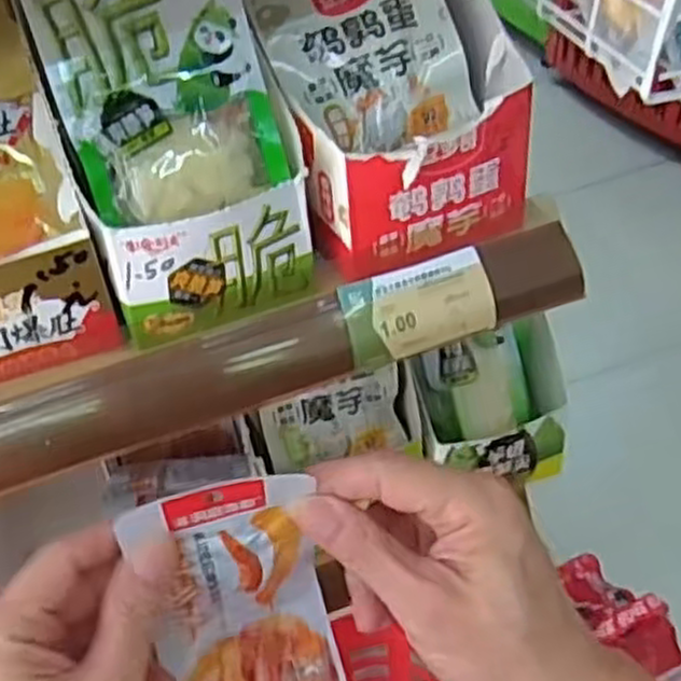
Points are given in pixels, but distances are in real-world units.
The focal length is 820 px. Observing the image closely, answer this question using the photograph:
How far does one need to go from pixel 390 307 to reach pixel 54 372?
15.3cm

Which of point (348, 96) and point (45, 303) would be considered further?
point (348, 96)

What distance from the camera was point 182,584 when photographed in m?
0.337

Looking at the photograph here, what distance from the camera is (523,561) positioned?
1.015 feet

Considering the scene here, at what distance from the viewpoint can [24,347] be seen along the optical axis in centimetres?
33.9

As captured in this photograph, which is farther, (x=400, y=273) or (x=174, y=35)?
(x=400, y=273)

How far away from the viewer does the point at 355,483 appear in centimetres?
32.8

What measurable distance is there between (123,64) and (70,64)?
0.070 ft

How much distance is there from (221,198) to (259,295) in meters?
0.047

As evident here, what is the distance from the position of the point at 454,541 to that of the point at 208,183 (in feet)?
0.578

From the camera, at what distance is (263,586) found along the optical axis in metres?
0.359

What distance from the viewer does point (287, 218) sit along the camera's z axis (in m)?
0.352

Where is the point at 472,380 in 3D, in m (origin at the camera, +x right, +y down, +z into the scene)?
(0.079, 0.024, 0.511)

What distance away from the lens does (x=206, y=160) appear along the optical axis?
1.131ft

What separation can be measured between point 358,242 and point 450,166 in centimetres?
5.2

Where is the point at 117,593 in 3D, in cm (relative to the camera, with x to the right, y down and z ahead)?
(-8.4, 9.5, 30.7)

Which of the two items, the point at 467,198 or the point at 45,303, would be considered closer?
the point at 45,303

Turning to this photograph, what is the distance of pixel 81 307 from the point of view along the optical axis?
1.115ft

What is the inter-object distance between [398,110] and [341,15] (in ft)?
0.168

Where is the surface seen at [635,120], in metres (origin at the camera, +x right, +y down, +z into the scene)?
(0.811, -0.612, 2.357)

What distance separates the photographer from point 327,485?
329 mm
